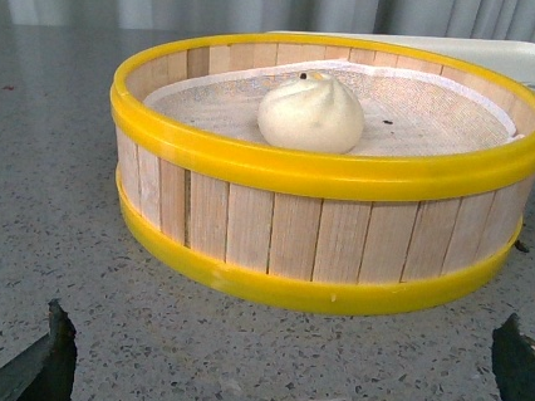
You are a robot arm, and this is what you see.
fingertip plane to the yellow-rimmed wooden steamer basket at pixel (337, 219) (cm)	8.1
end effector lateral offset to the yellow-rimmed wooden steamer basket at pixel (337, 219) (cm)	right by 2.8
the white pleated bun at pixel (309, 113) lateral displacement (cm)	right by 3.0
axial distance tip to the white pleated bun at pixel (309, 113) (cm)	17.5
